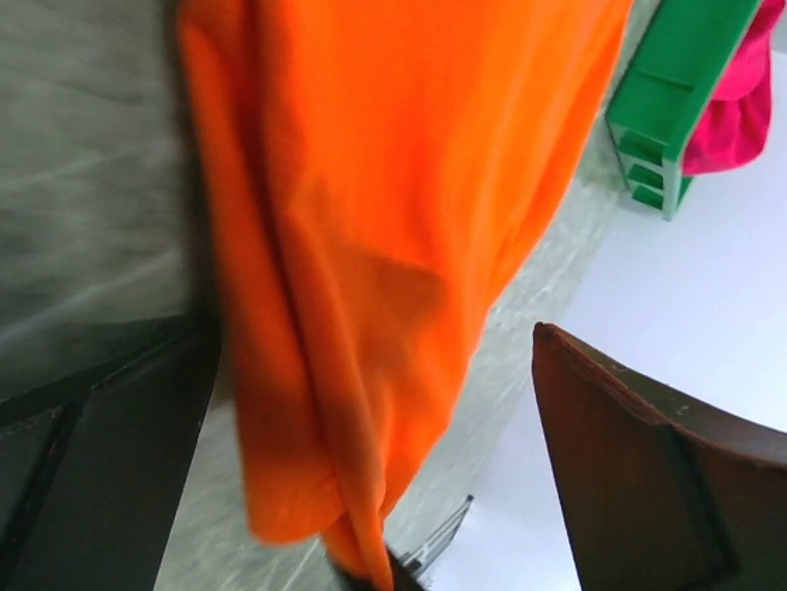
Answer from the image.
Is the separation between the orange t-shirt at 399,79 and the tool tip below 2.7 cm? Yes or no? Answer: No
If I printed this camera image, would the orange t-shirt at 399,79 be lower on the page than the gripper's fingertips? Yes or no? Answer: No
